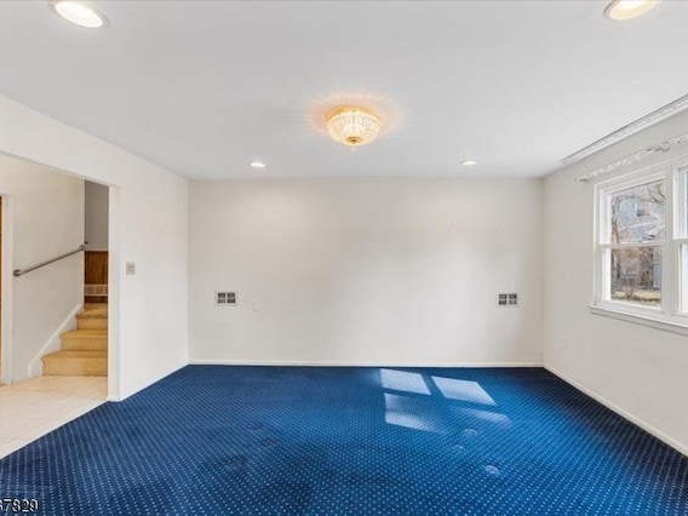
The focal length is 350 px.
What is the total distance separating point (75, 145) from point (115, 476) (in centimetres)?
250

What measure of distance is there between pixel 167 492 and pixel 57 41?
2.49m

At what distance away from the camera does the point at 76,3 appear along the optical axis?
1519 millimetres

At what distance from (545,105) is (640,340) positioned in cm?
204

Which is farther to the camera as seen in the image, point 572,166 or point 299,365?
point 299,365

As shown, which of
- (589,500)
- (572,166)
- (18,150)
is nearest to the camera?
(589,500)

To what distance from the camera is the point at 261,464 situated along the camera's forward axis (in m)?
2.38

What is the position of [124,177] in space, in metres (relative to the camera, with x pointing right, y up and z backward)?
(-2.13, 0.78, -3.54)

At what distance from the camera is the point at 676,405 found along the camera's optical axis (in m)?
2.41

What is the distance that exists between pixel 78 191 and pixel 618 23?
578 cm

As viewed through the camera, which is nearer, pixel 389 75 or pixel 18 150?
pixel 389 75

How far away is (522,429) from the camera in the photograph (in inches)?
109

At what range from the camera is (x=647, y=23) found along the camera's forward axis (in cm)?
153

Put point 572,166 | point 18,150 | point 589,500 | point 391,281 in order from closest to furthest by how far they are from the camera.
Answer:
1. point 589,500
2. point 18,150
3. point 572,166
4. point 391,281

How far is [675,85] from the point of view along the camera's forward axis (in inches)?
80.0

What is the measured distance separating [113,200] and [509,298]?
4517mm

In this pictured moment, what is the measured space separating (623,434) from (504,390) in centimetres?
105

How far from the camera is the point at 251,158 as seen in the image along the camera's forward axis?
3.67m

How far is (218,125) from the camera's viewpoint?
280 cm

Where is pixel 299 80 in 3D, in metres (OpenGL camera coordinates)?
(-0.25, 1.04, -2.08)

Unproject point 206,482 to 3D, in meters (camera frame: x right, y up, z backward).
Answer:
(-0.84, -1.38, -2.21)

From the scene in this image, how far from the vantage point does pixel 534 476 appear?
85.9 inches

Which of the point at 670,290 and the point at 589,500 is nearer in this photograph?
the point at 589,500
